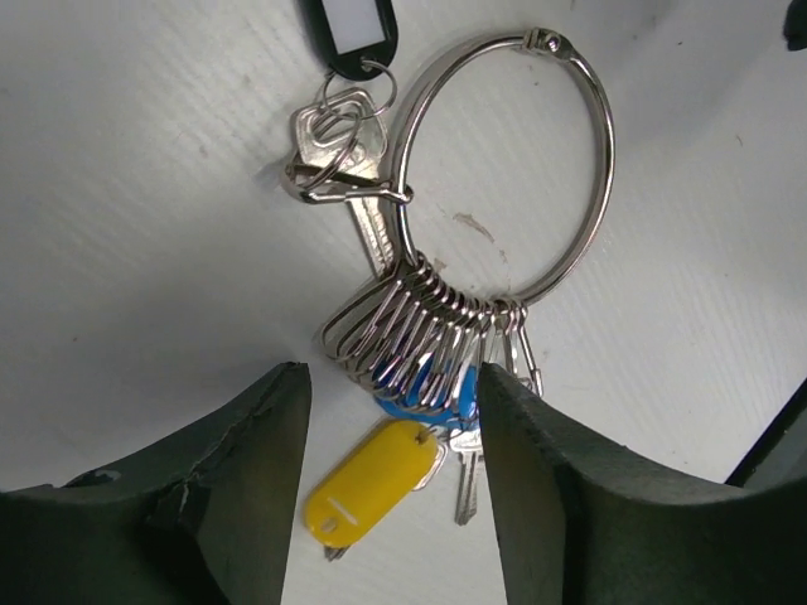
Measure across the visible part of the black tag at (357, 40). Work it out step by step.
True size ≈ 2.1 cm
Edges: (314, 40), (397, 40)
Size in pixels = 397 - 314 = 83 px
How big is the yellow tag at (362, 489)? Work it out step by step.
True size ≈ 4.8 cm
Edges: (314, 536), (427, 427)
Size in pixels = √((427 - 314)² + (536 - 427)²) = 157 px
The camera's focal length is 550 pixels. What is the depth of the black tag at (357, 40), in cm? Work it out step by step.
Depth = focal length · true size / size in pixels = 550 · 2.1 / 83 = 13.9 cm
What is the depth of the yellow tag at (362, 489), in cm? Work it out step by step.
Depth = focal length · true size / size in pixels = 550 · 4.8 / 157 = 16.8 cm
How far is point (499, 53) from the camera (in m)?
0.154
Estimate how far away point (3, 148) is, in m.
0.109
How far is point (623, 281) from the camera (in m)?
0.207
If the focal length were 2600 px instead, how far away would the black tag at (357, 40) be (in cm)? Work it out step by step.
Depth = focal length · true size / size in pixels = 2600 · 2.1 / 83 = 65.8 cm
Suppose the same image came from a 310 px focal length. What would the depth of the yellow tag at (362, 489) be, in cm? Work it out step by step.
Depth = focal length · true size / size in pixels = 310 · 4.8 / 157 = 9.5 cm
